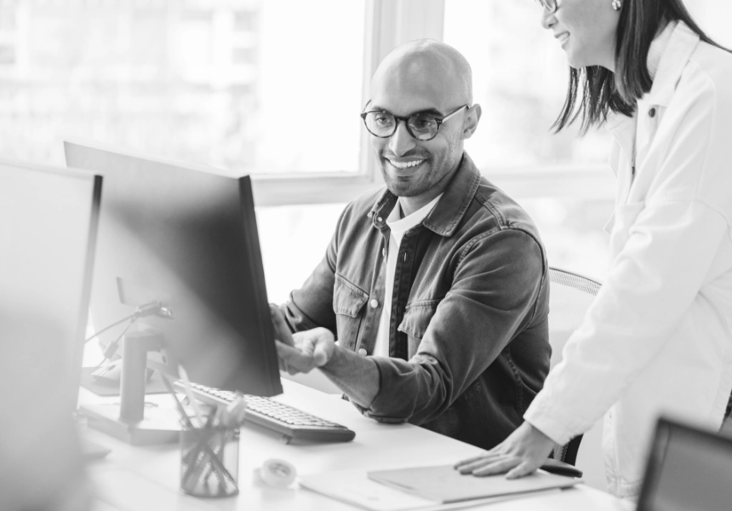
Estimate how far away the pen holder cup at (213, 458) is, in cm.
266.5
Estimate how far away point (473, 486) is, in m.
2.732
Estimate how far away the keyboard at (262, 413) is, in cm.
297.6
